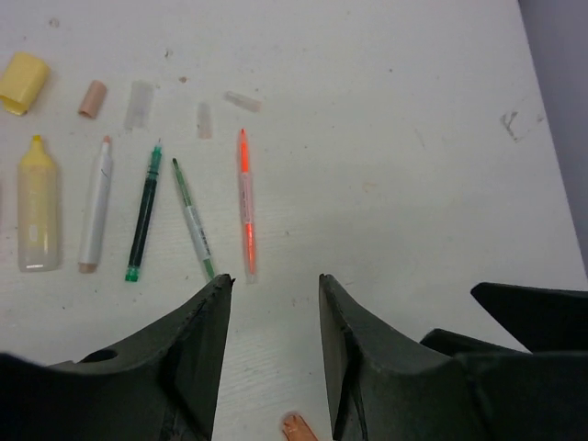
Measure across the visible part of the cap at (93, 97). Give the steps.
True size ≈ 3.2 cm
Endpoints: (85, 116), (101, 82)
Apparent size = √((101 − 85)² + (116 − 82)²) = 38 px
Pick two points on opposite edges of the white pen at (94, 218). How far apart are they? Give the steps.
True size ≈ 11.2 cm
Endpoints: (87, 273), (106, 136)
Apparent size = √((106 − 87)² + (273 − 136)²) = 138 px
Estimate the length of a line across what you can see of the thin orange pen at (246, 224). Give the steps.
True size ≈ 14.6 cm
Endpoints: (242, 129), (250, 282)
Apparent size = √((250 − 242)² + (282 − 129)²) = 153 px
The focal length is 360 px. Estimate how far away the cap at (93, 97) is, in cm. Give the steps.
Depth = focal length × true size / apparent size = 360 × 3.2 / 38 = 30.3 cm
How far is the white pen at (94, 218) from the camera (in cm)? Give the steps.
Depth = focal length × true size / apparent size = 360 × 11.2 / 138 = 29.2 cm
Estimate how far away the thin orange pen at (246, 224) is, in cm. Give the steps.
Depth = focal length × true size / apparent size = 360 × 14.6 / 153 = 34.4 cm
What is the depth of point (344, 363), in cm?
8.3
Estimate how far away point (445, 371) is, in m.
0.04
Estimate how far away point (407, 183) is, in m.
0.41
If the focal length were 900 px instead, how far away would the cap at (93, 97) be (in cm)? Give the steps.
Depth = focal length × true size / apparent size = 900 × 3.2 / 38 = 75.8 cm
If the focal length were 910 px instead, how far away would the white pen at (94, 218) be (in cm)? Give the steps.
Depth = focal length × true size / apparent size = 910 × 11.2 / 138 = 73.9 cm
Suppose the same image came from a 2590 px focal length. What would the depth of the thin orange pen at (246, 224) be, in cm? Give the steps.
Depth = focal length × true size / apparent size = 2590 × 14.6 / 153 = 247.2 cm
